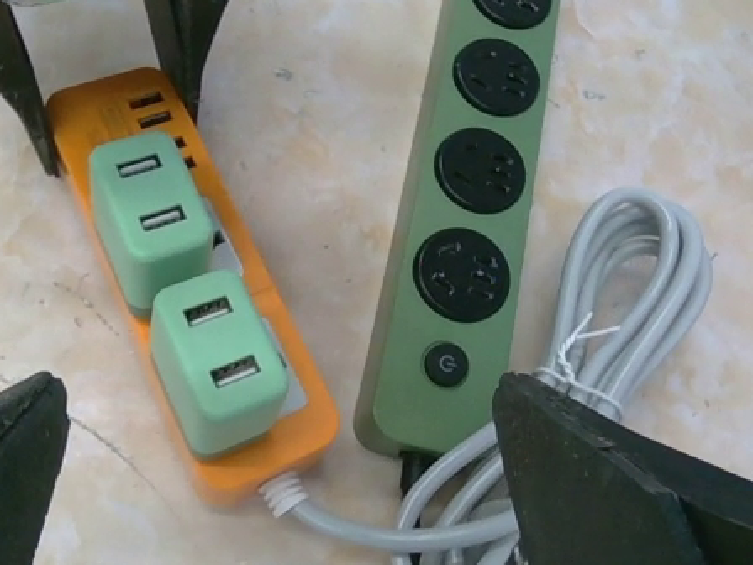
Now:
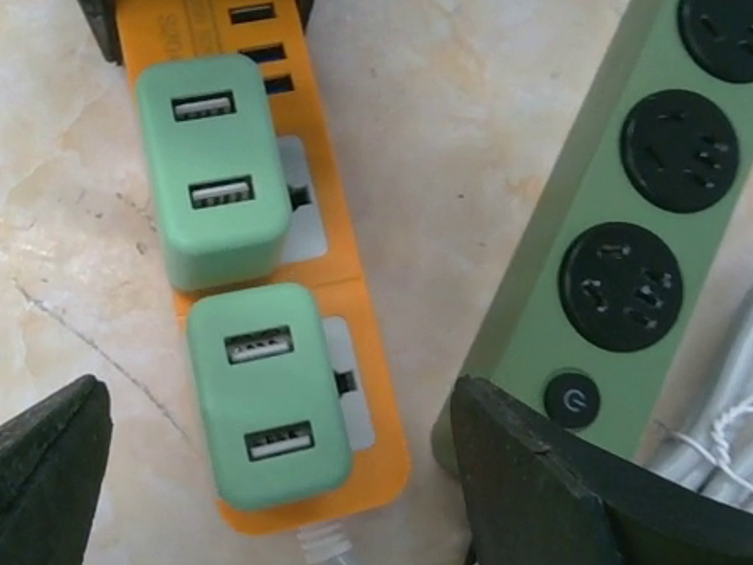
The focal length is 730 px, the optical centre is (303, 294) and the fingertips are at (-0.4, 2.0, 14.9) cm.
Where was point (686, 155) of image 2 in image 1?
[485, 172]
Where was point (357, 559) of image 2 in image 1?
[313, 505]
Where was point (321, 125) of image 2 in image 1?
[221, 189]
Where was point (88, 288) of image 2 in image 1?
[38, 358]
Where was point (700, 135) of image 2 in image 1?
[492, 156]
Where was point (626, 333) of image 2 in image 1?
[474, 307]
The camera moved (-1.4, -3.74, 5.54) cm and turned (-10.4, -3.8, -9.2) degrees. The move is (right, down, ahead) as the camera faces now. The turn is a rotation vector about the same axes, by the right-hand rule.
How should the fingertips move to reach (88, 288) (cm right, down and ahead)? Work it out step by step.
Match in image 1: (38, 358)
Lens distortion: small
Without the rotation = (38, 358) rotated by (10.4, 3.8, 9.2) degrees = (94, 187)
Shift in y = 187 − 288 = -101 px
Pixels from centre = 187 − 294 = -107 px
Depth = (focal length × move down − pixels from centre × move ahead) / shift = (730 × (-3.74) − (-107) × 5.54) / (-101) = (-2730.2 − (-592.78)) / (-101) = -2137.42 / (-101) = 21.2 cm
Right of the camera = (x − centre x) × depth / focal length = (88 − 303) × 21.2 / 730 = -6.2 cm
Down from the camera = (y − centre y) × depth / focal length = (288 − 294) × 21.2 / 730 = -0.2 cm
Offset = (right, down, depth) − fingertips = (-6.2, -0.2, 21.2) − (-0.4, 2.0, 14.9) = (-5.8, -2.2, 6.3) cm
Between the fingers? no
